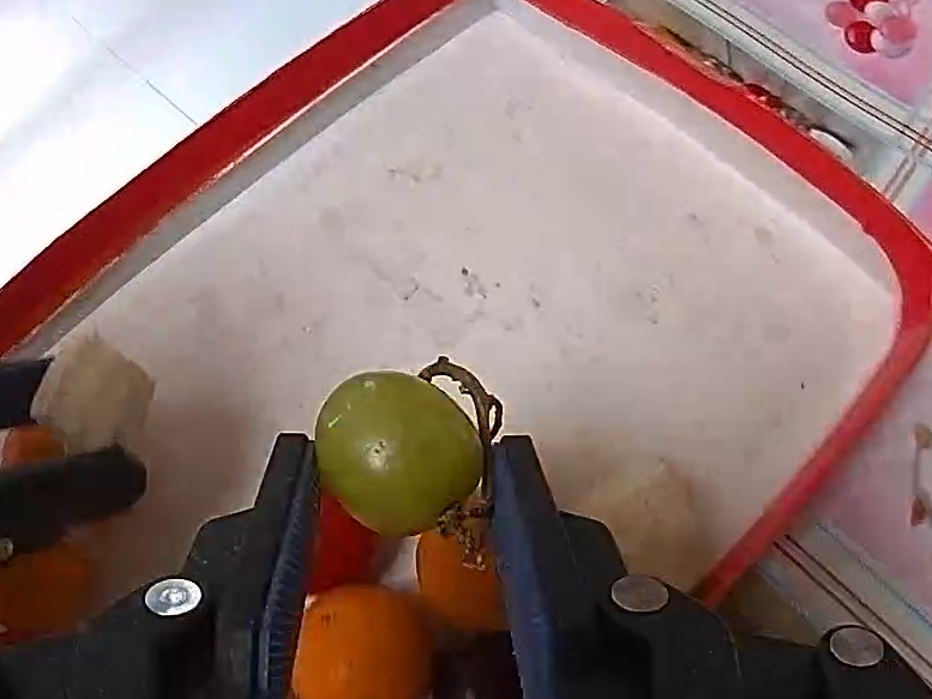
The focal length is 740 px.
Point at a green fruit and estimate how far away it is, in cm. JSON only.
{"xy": [398, 452], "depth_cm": 10.6}
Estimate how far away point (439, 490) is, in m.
0.107
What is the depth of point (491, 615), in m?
0.148
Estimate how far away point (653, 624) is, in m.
0.072
